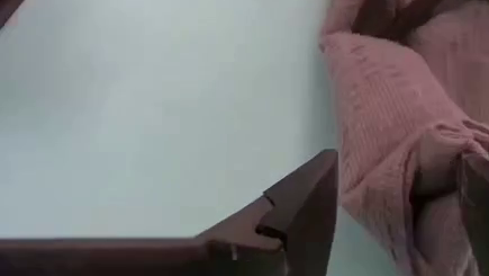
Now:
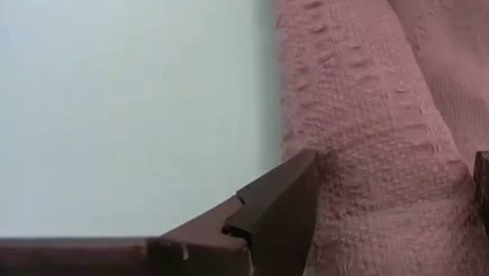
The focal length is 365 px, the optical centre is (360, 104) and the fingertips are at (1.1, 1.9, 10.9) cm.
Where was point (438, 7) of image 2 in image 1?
[452, 84]
